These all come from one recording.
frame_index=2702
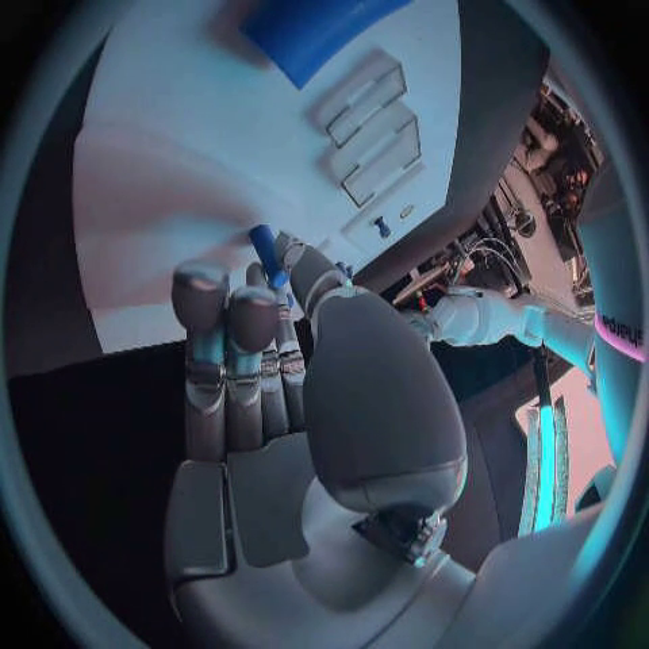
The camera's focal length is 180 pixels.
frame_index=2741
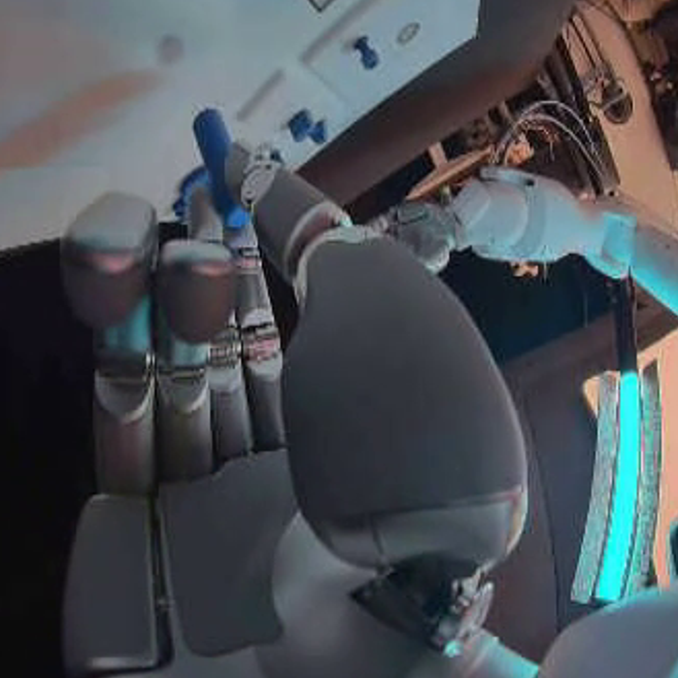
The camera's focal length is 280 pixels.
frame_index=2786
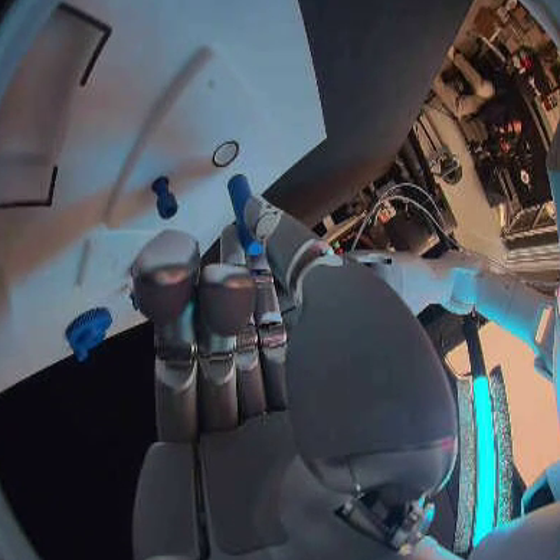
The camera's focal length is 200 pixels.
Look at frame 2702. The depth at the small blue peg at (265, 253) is 12.0cm.
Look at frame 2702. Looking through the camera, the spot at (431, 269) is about 134.1cm away.
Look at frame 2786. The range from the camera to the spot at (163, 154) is 9.7cm.
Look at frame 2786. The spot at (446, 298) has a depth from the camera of 33.5cm.
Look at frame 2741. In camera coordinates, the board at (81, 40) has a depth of 5.4cm.
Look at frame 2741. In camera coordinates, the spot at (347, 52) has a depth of 16.7cm.
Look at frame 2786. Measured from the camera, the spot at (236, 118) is 11.3cm away.
